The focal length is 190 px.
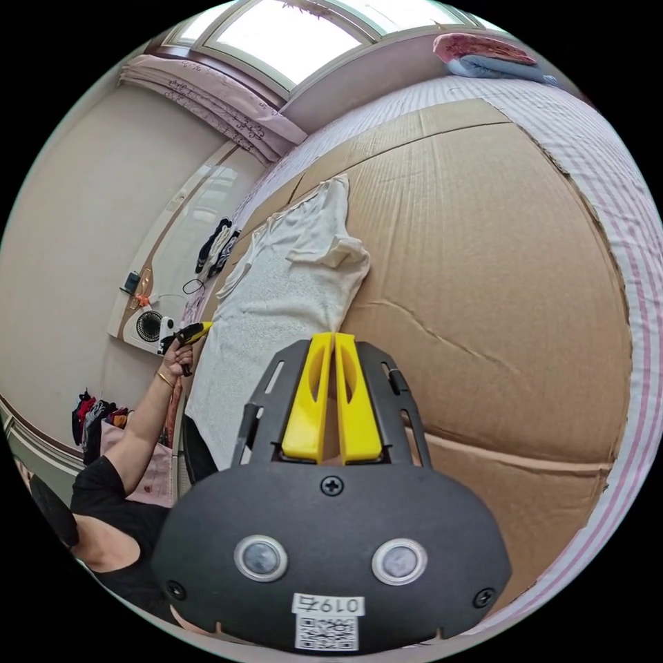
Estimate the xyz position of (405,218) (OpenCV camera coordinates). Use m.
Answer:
(0.115, -0.189, 0.254)

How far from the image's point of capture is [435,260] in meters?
0.203

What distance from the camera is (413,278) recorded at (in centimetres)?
21.8

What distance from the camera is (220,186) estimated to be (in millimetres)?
1589

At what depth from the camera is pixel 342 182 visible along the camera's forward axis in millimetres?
404

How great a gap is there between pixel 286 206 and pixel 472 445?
0.920 metres

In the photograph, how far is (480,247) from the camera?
0.547ft

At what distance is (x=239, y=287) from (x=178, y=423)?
138.0 cm

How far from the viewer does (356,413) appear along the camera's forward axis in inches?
2.88

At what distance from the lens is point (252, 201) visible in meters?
1.473

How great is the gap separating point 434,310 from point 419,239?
11.2cm

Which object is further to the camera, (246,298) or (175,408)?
(175,408)

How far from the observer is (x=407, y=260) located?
23.2 centimetres

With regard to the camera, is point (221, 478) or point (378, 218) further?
point (378, 218)

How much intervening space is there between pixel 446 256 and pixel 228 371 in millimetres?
555

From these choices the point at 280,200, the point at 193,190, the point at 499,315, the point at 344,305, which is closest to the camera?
the point at 499,315

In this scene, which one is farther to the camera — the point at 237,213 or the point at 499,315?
the point at 237,213

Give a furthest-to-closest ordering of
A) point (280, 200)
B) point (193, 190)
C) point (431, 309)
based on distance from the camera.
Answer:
point (193, 190) → point (280, 200) → point (431, 309)

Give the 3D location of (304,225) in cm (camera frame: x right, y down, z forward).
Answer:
(-7.4, -31.3, 47.3)

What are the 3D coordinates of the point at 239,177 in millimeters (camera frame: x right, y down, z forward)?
(-1134, -1989, 1701)

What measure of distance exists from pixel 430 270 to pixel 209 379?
0.716m

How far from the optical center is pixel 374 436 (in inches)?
2.55

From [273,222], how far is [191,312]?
119.6 cm
